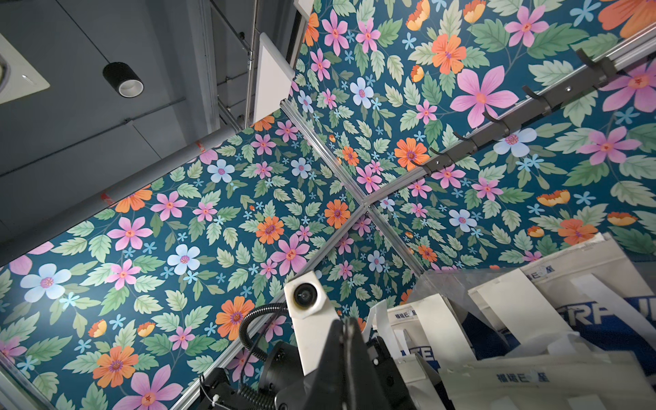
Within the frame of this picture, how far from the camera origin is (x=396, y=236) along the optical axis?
1.035 metres

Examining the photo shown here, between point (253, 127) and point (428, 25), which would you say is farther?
point (253, 127)

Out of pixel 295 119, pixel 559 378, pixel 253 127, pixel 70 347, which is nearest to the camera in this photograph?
pixel 559 378

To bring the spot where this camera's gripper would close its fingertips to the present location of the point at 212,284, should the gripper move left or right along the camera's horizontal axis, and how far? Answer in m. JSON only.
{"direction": "left", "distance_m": 0.406}

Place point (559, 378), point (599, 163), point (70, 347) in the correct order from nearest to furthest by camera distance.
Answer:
point (559, 378), point (599, 163), point (70, 347)

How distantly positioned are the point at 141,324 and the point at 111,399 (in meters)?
0.161

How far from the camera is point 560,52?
390 millimetres

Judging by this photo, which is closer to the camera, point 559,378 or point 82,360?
point 559,378

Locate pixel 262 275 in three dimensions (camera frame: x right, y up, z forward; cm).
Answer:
(-26.6, -24.6, 79.6)

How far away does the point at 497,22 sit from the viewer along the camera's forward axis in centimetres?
42.2

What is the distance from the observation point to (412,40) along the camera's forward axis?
53.3cm

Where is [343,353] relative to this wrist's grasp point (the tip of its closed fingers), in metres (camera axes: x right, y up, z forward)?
(0.001, -0.001, -0.013)

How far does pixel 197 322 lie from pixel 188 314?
0.113 feet

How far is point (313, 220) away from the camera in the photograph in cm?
92.0

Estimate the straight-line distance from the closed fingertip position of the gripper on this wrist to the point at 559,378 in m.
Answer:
0.304

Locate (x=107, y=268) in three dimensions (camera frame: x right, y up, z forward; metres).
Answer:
(-0.645, -0.178, 0.638)

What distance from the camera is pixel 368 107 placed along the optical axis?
73.0cm

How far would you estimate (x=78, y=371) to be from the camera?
573 millimetres

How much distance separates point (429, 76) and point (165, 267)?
0.891 m

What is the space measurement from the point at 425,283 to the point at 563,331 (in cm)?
66.3

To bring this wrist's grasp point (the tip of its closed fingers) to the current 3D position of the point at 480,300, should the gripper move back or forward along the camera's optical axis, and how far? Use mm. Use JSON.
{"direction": "forward", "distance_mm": 279}

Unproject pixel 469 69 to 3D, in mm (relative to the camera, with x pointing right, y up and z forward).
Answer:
(280, 262, 494)

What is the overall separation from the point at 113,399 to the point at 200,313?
24.1cm

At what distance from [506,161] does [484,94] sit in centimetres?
17.2

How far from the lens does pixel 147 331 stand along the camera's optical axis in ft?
2.107

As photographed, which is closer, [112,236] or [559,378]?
[559,378]

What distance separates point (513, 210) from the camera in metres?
0.626
